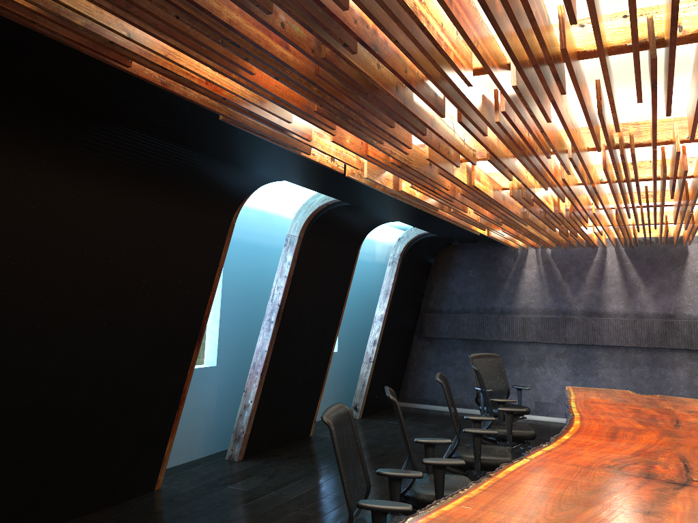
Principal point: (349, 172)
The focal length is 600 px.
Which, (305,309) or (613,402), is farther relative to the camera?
(305,309)

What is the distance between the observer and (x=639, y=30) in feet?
9.41

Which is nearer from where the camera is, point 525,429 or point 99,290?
point 99,290

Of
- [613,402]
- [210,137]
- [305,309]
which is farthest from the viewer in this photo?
[305,309]

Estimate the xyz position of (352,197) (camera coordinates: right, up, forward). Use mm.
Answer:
(42, -285, 6740)

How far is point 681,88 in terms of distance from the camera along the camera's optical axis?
185 inches

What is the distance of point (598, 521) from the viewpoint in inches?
116

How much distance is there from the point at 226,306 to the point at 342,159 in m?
4.09

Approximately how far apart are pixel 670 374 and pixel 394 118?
8487 millimetres

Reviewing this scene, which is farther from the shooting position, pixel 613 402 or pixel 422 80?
pixel 613 402

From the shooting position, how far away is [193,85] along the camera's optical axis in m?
3.10

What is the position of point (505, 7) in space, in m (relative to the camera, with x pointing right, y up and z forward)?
(0.57, 0.60, 2.18)

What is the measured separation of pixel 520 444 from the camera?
254 inches

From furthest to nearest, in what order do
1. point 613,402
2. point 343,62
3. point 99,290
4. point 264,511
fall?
point 613,402 → point 264,511 → point 99,290 → point 343,62

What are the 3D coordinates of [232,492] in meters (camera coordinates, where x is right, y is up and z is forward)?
(-1.16, -3.17, 5.92)

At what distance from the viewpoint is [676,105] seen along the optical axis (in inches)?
200

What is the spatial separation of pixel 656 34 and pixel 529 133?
49.9 inches

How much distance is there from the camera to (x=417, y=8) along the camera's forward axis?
230cm

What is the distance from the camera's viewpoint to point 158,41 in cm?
270

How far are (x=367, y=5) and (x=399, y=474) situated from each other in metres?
2.95

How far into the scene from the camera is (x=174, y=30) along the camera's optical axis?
8.20 feet

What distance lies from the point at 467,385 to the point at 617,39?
9.21m

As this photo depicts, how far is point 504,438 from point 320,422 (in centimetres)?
405
